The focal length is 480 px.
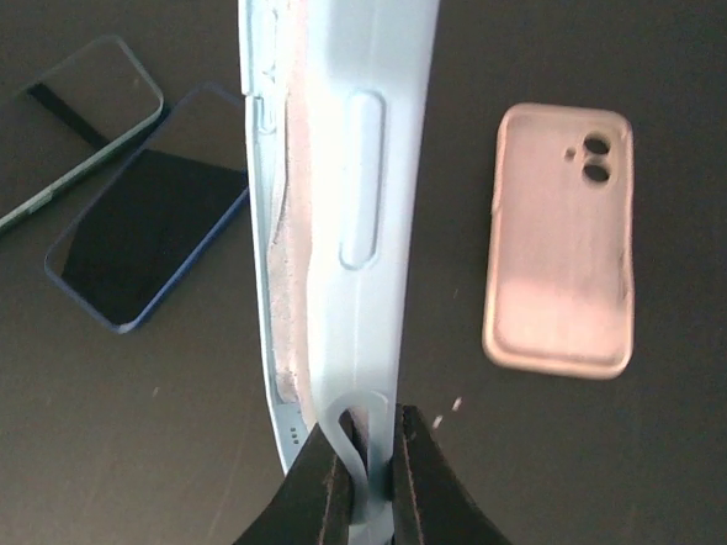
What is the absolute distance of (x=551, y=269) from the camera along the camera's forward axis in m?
0.27

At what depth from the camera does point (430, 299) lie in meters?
0.27

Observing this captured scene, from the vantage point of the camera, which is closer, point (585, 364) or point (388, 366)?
point (388, 366)

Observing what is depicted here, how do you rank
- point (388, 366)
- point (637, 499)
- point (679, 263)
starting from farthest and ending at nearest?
point (679, 263)
point (637, 499)
point (388, 366)

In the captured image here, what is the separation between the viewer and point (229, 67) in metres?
0.30

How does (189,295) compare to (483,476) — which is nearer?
(483,476)

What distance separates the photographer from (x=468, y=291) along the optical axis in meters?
0.27

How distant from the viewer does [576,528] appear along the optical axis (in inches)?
9.63

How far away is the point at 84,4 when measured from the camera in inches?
12.45

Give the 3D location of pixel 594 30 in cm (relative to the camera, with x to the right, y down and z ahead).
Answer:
(14.9, -15.6, 30.8)

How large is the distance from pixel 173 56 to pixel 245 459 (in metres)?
0.25

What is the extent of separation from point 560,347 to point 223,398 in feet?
0.60

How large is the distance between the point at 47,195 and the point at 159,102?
0.09 meters

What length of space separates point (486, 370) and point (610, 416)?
2.70 inches

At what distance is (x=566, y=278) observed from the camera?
26.9cm

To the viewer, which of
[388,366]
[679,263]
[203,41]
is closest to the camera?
[388,366]

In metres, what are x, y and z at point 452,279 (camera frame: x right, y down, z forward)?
(0.050, 0.004, 0.273)

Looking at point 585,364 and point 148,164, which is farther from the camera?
point 148,164

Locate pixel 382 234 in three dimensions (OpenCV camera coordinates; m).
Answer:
(0.002, -0.004, 0.054)

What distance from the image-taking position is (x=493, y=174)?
0.940ft

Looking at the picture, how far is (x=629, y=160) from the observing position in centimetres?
28.4

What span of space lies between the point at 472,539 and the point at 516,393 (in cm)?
22.1

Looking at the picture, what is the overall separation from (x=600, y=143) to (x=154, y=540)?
33.1cm
